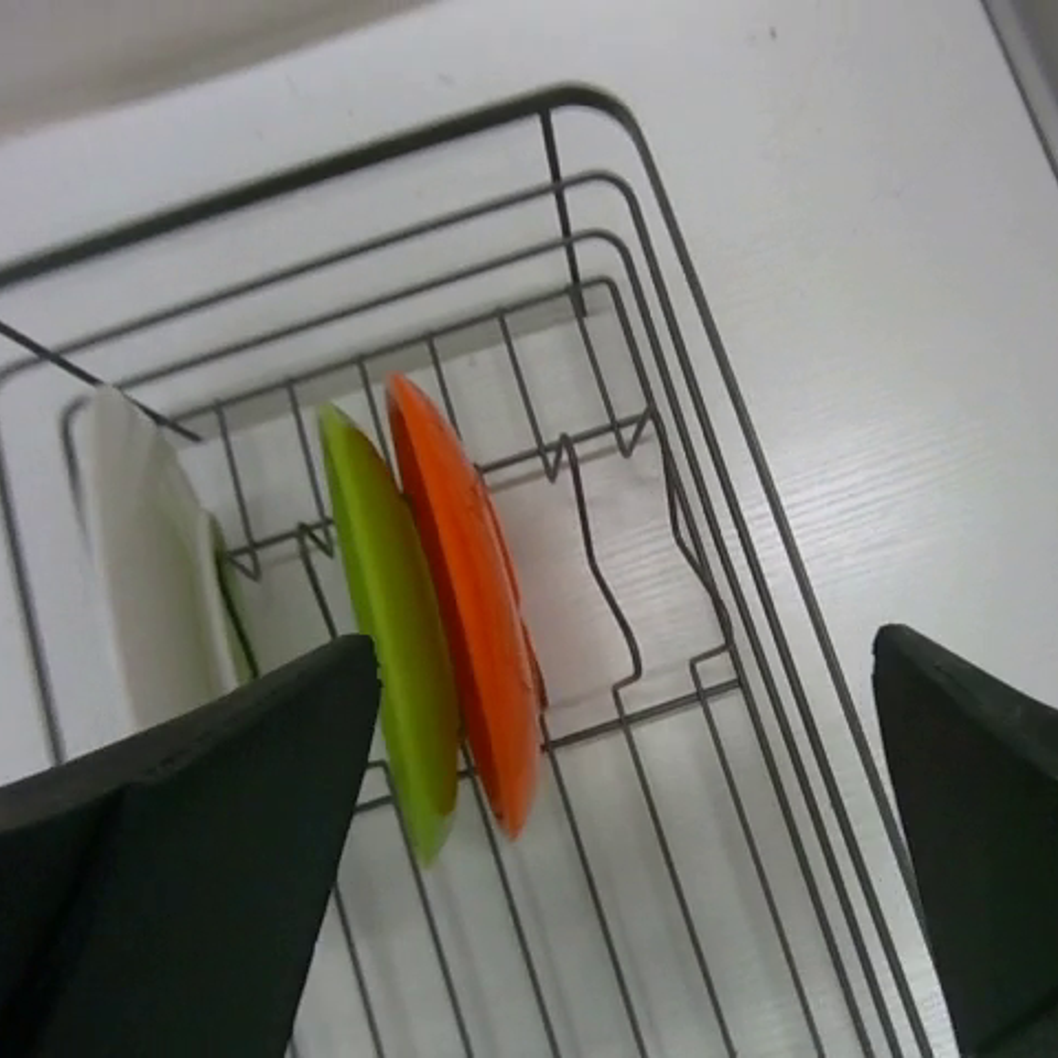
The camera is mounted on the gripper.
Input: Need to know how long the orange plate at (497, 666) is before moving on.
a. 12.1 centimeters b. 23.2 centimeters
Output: a
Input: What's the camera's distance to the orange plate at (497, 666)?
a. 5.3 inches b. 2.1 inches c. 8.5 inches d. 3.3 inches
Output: c
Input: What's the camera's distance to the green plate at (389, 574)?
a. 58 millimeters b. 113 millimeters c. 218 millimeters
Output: c
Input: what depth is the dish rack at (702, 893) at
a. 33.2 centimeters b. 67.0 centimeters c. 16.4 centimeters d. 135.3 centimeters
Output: a
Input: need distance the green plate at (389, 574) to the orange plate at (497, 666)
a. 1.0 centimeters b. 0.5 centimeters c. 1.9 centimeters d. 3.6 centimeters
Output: d
